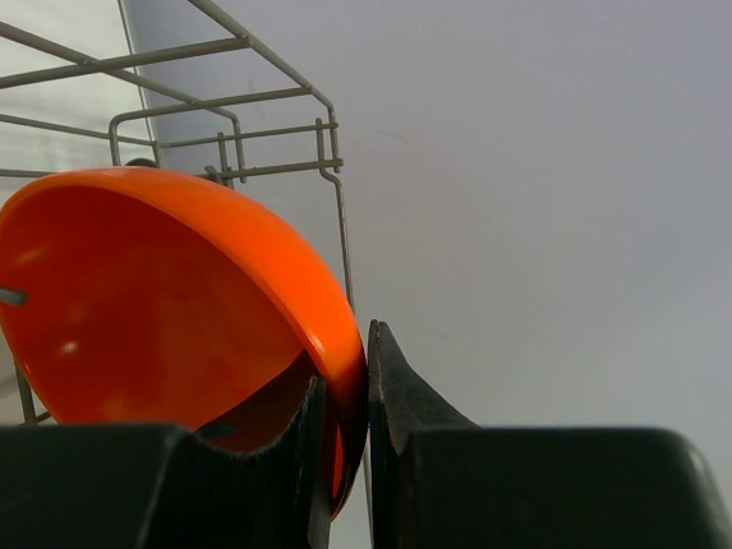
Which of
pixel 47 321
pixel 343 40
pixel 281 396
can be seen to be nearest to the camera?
pixel 281 396

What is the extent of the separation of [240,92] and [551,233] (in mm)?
304

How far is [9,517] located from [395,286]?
451mm

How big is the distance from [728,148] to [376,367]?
427mm

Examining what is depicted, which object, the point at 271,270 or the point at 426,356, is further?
the point at 426,356

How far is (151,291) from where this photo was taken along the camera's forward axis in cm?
18.0

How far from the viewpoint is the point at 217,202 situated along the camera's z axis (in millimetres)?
119

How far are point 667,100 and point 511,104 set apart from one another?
0.122 metres

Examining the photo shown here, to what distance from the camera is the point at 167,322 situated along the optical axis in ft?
0.608

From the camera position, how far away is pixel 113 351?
183 millimetres

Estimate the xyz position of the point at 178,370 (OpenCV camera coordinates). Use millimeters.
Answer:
(-69, 36, 187)

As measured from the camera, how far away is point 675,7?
38.0 cm

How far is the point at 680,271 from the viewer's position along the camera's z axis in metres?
0.425

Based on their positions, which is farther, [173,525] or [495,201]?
[495,201]

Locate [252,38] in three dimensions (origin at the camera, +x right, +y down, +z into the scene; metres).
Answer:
(-0.044, -0.091, 0.194)

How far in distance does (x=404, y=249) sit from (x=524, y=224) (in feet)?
0.359

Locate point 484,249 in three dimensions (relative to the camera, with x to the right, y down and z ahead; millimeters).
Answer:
(108, -23, 456)

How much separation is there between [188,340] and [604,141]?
374mm

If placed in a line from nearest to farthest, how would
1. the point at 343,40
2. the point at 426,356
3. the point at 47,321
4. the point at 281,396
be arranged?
the point at 281,396, the point at 47,321, the point at 343,40, the point at 426,356

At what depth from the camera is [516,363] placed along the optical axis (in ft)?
1.564

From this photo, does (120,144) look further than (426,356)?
No

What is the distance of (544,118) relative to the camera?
1.370 ft

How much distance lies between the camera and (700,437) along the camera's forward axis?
1.502 feet
